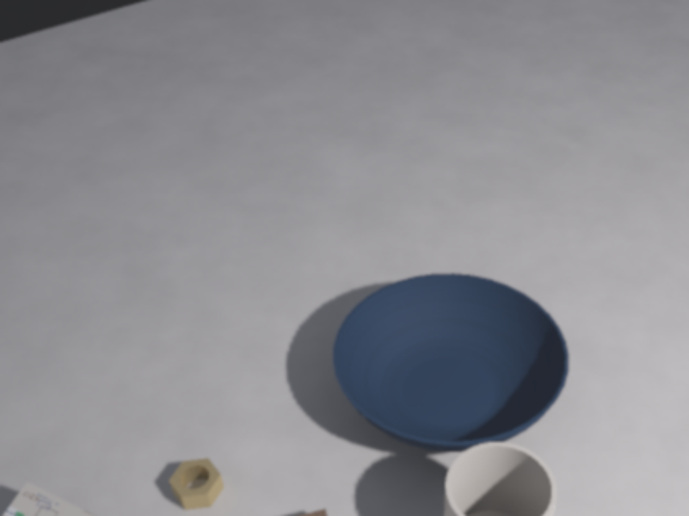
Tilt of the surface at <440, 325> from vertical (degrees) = 51
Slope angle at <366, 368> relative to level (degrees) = 43
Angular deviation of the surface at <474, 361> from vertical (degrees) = 85
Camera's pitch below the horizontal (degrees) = 40
